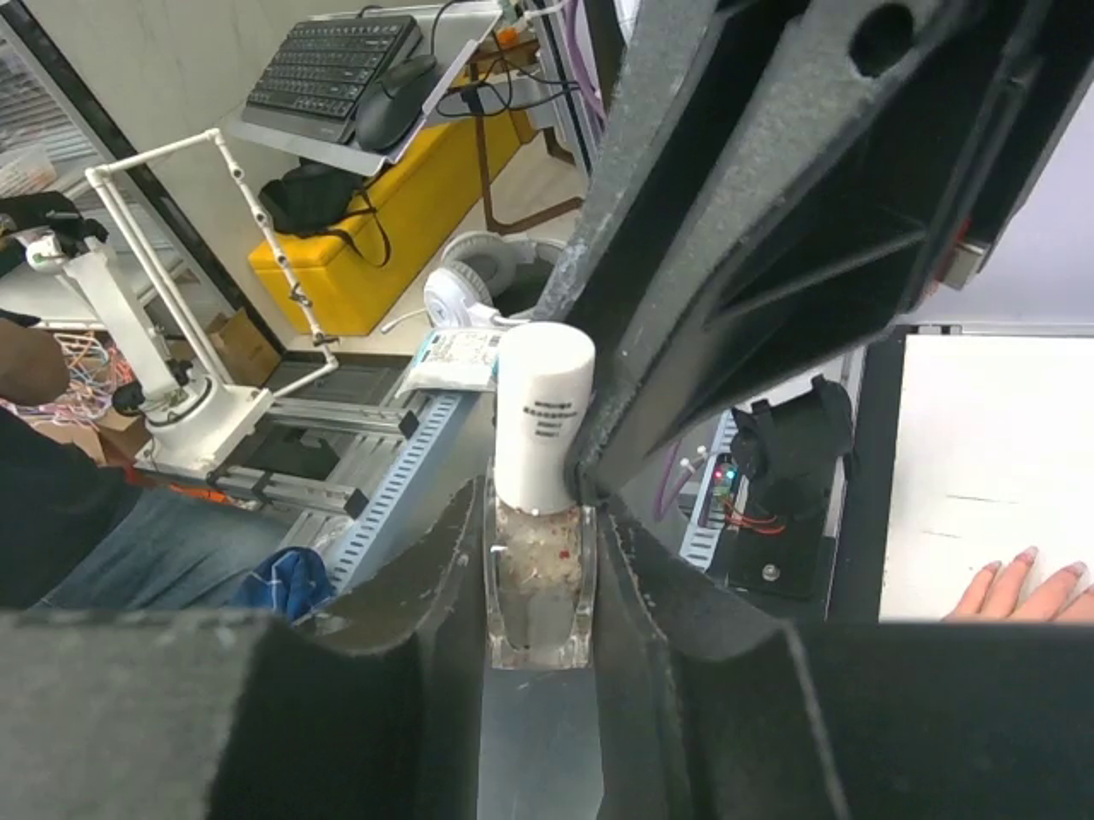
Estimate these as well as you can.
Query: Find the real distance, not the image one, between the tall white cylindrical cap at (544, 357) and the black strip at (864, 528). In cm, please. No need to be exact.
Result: Close to 55 cm.
